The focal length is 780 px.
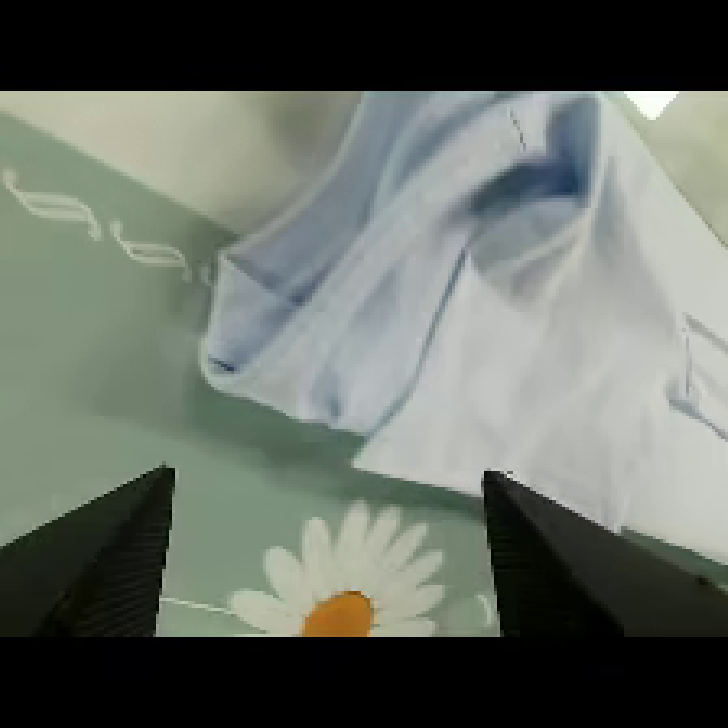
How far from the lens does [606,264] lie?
380mm

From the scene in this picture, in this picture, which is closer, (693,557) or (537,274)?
(537,274)

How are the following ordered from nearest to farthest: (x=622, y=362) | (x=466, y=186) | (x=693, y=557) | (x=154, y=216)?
(x=154, y=216)
(x=466, y=186)
(x=622, y=362)
(x=693, y=557)

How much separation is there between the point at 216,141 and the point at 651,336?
0.265 metres

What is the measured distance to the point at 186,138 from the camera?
0.825 ft

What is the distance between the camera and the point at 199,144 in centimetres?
25.4

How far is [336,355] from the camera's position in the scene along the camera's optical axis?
0.296 meters

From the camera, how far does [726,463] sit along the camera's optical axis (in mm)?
486

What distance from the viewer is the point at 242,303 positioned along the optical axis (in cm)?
26.7

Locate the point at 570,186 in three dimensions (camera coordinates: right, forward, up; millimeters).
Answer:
(103, 349, 85)

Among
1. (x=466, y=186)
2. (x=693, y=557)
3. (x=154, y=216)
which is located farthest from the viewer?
(x=693, y=557)

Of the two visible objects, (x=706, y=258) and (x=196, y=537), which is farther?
(x=706, y=258)

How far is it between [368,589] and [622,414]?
173 millimetres

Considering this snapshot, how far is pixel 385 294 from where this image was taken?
0.305 metres

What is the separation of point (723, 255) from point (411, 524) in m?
0.237

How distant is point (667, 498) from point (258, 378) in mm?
297

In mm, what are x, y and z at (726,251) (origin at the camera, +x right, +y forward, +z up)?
(213, 430, 69)

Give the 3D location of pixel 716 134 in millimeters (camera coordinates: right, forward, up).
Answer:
(192, 398, 123)

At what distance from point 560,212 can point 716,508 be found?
0.253 metres

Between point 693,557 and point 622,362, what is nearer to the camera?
point 622,362

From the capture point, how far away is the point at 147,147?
24.5 cm

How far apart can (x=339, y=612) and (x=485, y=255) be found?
16.6cm

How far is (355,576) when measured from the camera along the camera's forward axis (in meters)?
0.336
